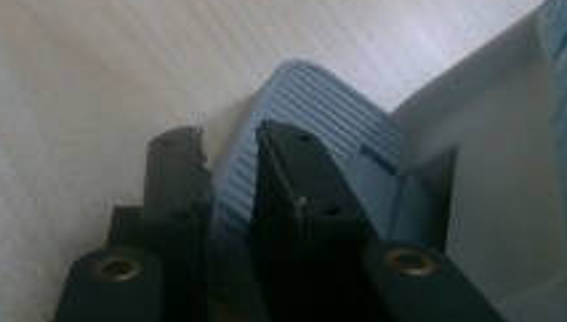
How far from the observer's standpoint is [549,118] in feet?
0.327

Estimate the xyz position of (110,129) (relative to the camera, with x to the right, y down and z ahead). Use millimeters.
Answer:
(-36, -7, 117)

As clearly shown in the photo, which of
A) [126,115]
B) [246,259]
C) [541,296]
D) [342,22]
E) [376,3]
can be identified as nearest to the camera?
[541,296]

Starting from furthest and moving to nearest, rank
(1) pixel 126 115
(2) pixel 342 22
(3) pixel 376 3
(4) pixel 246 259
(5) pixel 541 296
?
(3) pixel 376 3, (2) pixel 342 22, (1) pixel 126 115, (4) pixel 246 259, (5) pixel 541 296

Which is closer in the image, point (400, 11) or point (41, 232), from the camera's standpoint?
point (41, 232)

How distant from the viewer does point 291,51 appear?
174mm

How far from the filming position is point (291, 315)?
0.257 feet

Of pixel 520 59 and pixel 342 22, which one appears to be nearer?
pixel 520 59

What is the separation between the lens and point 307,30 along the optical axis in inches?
7.30

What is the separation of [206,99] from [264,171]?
0.175ft

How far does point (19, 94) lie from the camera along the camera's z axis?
4.17 inches

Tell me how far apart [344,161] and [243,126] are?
0.026m

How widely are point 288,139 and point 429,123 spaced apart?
6.3 cm

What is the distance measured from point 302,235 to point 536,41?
65 millimetres

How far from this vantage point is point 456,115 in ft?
0.448

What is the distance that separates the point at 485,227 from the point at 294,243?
0.120 ft

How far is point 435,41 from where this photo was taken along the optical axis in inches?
9.64

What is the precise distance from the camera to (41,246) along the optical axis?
9.7 cm

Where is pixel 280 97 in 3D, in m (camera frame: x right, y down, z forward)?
(-0.001, -0.014, 0.126)

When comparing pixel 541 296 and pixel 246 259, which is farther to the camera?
pixel 246 259

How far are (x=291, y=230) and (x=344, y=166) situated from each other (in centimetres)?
5.3

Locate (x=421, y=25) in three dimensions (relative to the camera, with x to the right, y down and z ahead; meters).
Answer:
(0.054, -0.055, 0.244)

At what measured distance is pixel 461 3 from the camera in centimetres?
28.3
